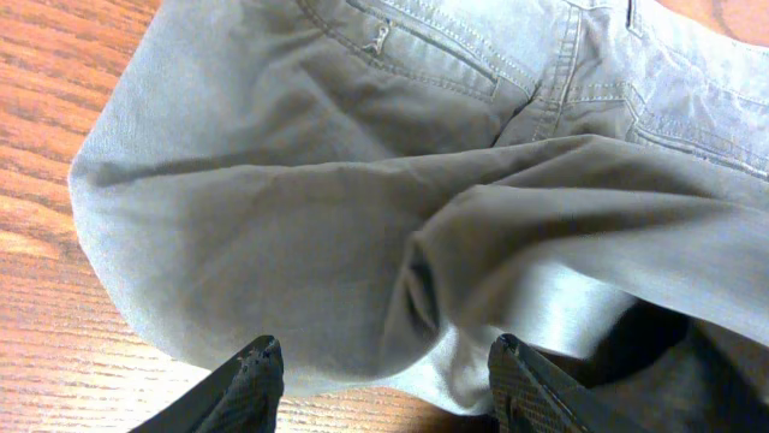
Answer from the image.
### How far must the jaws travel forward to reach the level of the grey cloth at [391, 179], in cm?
Around 10.7 centimetres to go.

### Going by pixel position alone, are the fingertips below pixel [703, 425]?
No.

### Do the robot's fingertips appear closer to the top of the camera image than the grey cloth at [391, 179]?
No.

